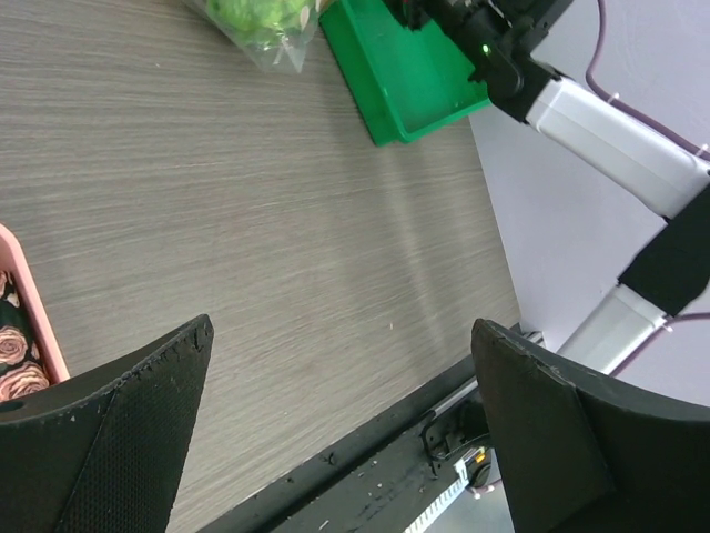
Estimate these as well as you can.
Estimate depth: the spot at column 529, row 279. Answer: Approx. 86.5 cm.
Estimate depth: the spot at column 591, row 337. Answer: Approx. 47.2 cm.
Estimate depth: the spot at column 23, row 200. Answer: Approx. 33.9 cm.
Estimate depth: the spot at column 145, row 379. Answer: Approx. 9.6 cm.
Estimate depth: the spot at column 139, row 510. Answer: Approx. 9.3 cm.
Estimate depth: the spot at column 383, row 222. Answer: Approx. 61.6 cm.
